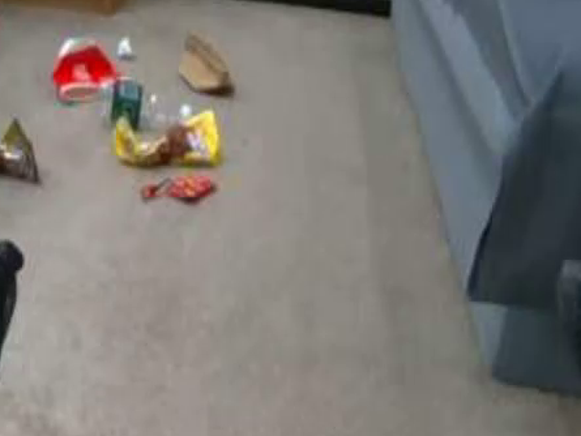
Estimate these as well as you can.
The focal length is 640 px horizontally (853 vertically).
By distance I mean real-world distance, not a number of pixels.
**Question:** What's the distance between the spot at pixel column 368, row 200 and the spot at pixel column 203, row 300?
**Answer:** Around 14.6 inches.

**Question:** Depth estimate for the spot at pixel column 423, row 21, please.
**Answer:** Around 50.4 inches.

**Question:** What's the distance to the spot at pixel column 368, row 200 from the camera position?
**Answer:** Around 41.7 inches.

